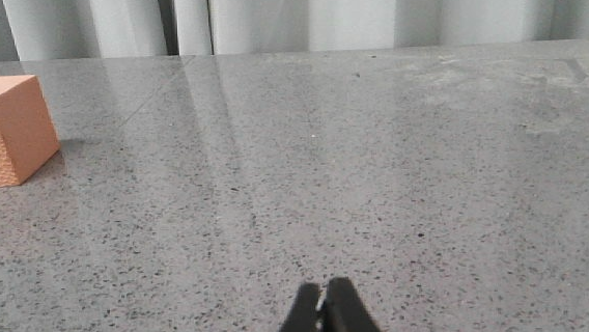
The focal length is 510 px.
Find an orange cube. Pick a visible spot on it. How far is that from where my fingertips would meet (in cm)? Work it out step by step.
Where the fingertips would meet: at (336, 320), depth ≈ 11.7 cm
Orange cube: at (26, 137), depth ≈ 36.0 cm
Ahead = object depth - fingertip depth = 36.0 - 11.7 = 24.3 cm
Right of the fingertips ≈ -21.1 cm
Down from the fingertips ≈ -6.2 cm
Distance = sqrt(ahead^2 + right^2 + down^2) = sqrt(24.3^2 + (-21.1)^2 + (-6.2)^2) = 32.8 cm
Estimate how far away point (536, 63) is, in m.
0.550
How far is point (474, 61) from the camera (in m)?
0.570
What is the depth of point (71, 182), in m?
0.356
